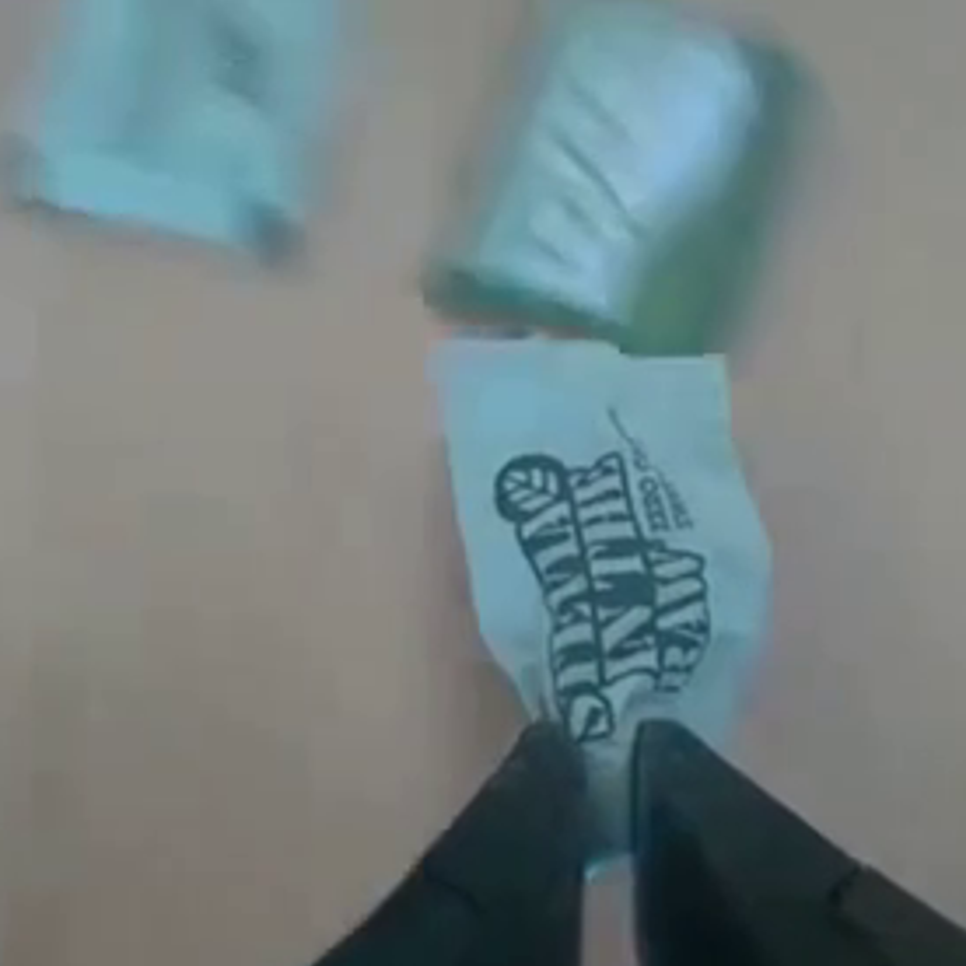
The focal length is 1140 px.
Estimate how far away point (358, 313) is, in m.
0.143
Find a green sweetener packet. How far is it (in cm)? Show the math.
Position in the image: (607, 239)
Endpoints: (502, 138), (764, 236)
Span in pixels = √((764 - 502)² + (236 - 138)²) = 280 px
True span ≈ 3.7 cm
Depth = focal length × true span / span in pixels = 1140 × 3.7 / 280 = 15.1 cm
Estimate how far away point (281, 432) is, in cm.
13.8
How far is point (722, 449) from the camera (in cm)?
12.6
